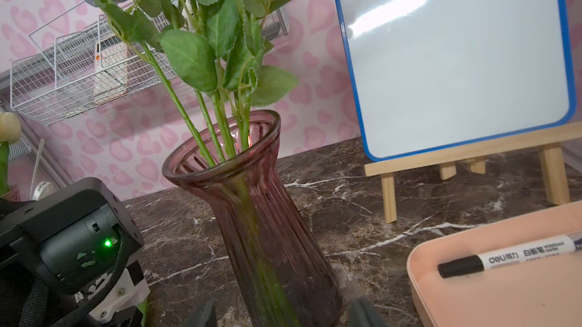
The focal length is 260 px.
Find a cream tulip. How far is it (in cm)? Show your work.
Location: (4, 122)
Edge pixels: (5, 141), (6, 112)
Apparent span = √((6 - 5)² + (141 - 112)²) = 29 px
Physical span ≈ 4.1 cm
Distance = focal length × physical span / apparent span = 260 × 4.1 / 29 = 36.8 cm
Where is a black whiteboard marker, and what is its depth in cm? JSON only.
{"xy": [564, 244], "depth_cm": 24.4}
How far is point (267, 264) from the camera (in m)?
0.22
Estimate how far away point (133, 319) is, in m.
0.24
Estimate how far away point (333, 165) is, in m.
0.53
